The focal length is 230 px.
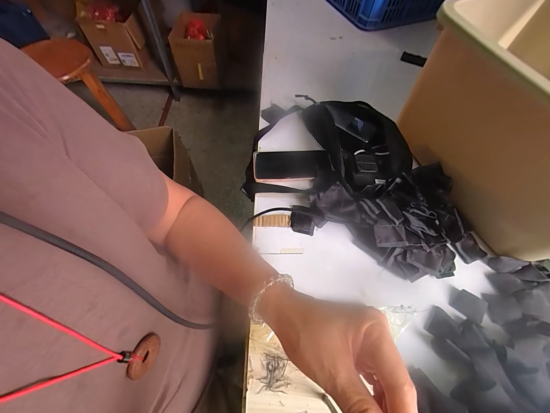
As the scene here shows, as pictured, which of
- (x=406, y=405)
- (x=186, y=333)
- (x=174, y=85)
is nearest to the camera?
(x=406, y=405)

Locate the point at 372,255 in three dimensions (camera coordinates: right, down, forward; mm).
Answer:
(170, 86, 409)

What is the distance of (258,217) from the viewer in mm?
437

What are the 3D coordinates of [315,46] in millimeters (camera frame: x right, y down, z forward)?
(134, -531, 775)

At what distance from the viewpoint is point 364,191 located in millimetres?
445

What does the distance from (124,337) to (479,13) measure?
2.317 feet

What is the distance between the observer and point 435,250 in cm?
39.8

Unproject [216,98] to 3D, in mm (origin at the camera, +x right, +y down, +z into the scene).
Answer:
(-447, -815, 1775)

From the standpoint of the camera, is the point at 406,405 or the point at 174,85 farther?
the point at 174,85

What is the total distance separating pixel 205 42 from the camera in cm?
136.4

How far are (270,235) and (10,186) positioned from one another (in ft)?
1.08

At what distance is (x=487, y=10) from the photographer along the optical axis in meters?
0.42

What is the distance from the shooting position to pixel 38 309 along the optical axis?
155mm

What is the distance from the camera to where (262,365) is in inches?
12.36

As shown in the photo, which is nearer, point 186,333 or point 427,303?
point 186,333

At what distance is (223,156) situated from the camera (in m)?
1.52

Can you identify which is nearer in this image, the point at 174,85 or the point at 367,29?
the point at 367,29

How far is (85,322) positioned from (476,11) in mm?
698

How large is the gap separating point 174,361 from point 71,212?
0.21 m

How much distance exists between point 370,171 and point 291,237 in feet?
0.64

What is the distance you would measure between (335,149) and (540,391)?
45.5 centimetres

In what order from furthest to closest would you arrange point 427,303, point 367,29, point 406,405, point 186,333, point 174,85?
point 174,85 → point 367,29 → point 427,303 → point 186,333 → point 406,405

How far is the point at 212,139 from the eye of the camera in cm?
160.5
